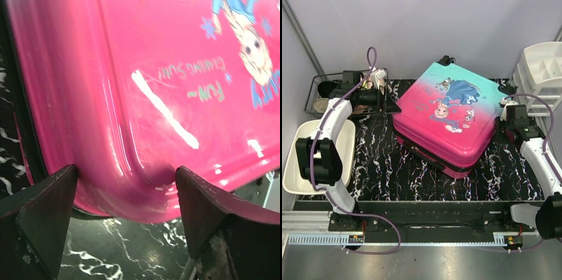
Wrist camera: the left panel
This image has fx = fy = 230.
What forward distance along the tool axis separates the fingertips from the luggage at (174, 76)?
The approach depth from the fingertips to the luggage at (174, 76) is about 0.053 metres.

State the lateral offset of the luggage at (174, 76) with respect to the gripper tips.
The lateral move that lines the hand up with the luggage at (174, 76) is 0.033 metres right.

